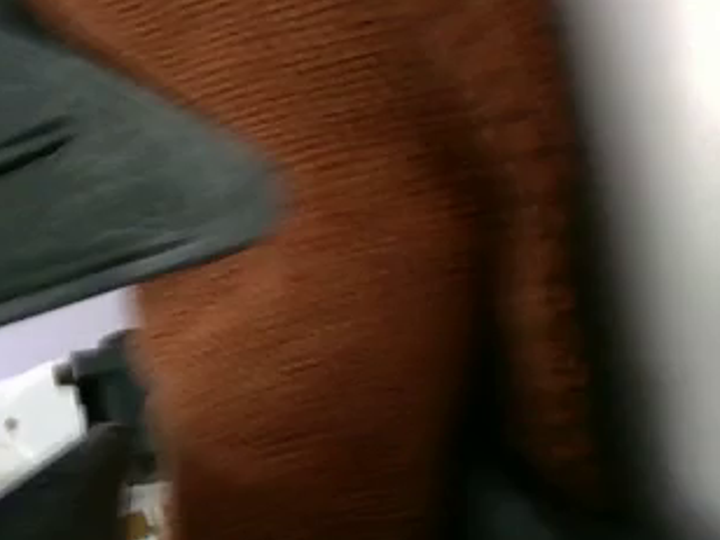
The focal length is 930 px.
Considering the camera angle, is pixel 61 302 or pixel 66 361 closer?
pixel 61 302

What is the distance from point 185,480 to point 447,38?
70 mm

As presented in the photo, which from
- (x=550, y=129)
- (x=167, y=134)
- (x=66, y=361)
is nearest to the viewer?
(x=550, y=129)

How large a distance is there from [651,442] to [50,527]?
6.8cm

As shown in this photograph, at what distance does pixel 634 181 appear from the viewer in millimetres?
90

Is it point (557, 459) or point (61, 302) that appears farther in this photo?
point (61, 302)

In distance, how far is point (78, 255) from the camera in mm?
133

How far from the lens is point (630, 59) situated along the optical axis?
0.276ft

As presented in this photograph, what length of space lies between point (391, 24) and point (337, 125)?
13 millimetres

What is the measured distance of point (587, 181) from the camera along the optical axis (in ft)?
0.331

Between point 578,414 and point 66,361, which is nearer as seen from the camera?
point 578,414

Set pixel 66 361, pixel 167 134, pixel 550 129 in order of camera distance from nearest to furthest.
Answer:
pixel 550 129, pixel 167 134, pixel 66 361

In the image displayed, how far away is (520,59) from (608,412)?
4.2 cm

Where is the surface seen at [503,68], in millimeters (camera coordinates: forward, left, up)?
(103, -16, 22)

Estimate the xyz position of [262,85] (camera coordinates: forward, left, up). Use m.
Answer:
(0.112, 0.012, 0.022)

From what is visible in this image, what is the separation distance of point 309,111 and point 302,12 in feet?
0.037

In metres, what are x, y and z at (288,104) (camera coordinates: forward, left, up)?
(0.111, 0.009, 0.020)

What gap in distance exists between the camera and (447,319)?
4.51 inches

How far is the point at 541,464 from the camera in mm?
113

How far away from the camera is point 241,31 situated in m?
0.110

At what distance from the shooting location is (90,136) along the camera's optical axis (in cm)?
12.8

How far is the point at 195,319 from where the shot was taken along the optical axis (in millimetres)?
127
